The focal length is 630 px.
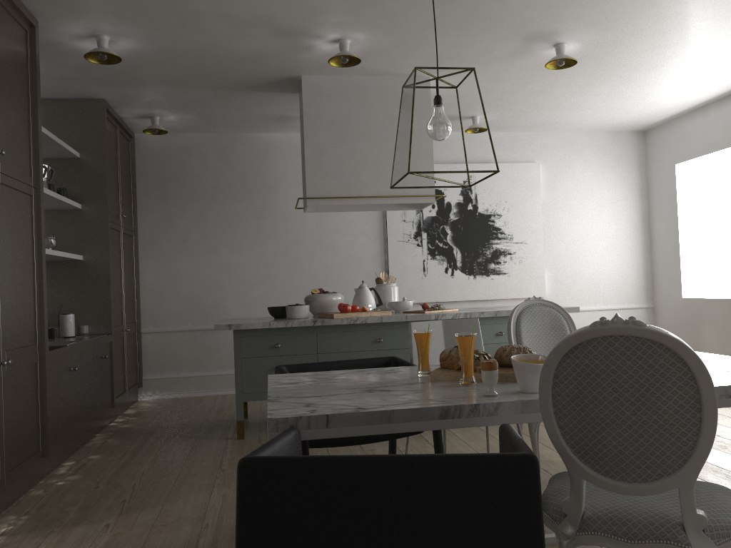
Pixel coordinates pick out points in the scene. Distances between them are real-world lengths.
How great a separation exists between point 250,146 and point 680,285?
4217 millimetres

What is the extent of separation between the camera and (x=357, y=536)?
116cm

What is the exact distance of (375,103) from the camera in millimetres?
4385

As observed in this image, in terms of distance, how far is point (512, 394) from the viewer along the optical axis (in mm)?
1829

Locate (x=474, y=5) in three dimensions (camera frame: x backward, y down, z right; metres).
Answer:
(-3.34, -1.42, 0.57)

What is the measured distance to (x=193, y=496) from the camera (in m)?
2.84

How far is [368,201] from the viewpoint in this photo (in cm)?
436

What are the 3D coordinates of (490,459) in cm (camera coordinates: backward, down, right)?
(-116, 34, 23)

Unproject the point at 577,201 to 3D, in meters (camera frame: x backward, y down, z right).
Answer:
(-6.29, -0.72, 2.10)

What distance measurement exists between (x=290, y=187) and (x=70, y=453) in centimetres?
304

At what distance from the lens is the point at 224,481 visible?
305 cm

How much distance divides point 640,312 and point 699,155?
163 centimetres

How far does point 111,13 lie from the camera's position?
129 inches

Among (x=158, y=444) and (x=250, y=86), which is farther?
(x=250, y=86)

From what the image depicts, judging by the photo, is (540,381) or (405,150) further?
(405,150)

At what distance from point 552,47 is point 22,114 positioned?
3067 millimetres

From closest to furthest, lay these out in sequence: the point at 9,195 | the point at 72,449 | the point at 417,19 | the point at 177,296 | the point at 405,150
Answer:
the point at 405,150, the point at 9,195, the point at 417,19, the point at 72,449, the point at 177,296

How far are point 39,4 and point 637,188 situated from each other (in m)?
5.47

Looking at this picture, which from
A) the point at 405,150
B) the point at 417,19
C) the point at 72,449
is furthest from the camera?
the point at 72,449

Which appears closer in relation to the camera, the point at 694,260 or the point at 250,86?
the point at 250,86

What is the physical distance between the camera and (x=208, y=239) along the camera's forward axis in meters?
5.74

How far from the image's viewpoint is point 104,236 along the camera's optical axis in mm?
4608

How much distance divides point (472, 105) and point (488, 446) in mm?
3118
